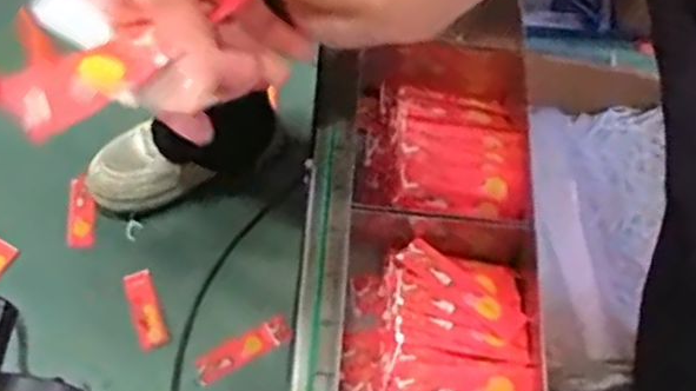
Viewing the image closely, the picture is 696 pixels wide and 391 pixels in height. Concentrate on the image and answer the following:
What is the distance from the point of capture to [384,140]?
2.078 ft

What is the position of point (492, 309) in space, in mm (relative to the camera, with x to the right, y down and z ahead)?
(96, 75, 531)

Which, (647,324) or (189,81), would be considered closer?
(189,81)

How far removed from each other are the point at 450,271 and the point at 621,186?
433mm

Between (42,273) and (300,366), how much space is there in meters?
0.455

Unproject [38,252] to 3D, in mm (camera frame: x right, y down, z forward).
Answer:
(-365, 67, 902)

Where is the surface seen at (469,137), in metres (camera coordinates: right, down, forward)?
(0.092, -0.045, 0.597)

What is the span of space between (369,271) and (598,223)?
1.307 ft

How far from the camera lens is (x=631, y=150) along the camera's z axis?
36.10 inches

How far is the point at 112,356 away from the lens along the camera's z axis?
34.15 inches

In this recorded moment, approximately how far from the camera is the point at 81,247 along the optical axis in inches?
35.79

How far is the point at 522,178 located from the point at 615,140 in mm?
388

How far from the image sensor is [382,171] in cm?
62.7

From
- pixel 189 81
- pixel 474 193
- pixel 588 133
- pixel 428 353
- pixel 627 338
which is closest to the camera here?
pixel 189 81

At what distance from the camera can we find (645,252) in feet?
2.887

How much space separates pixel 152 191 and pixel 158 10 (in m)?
0.589

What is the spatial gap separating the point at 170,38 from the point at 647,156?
716 millimetres

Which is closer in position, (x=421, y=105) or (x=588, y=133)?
(x=421, y=105)

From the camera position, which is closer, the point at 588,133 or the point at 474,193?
the point at 474,193

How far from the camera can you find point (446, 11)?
1.286ft

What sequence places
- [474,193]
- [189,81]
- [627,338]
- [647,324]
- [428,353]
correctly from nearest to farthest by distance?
[189,81]
[428,353]
[474,193]
[647,324]
[627,338]

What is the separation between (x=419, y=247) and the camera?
21.86 inches

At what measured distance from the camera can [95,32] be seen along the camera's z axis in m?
0.577
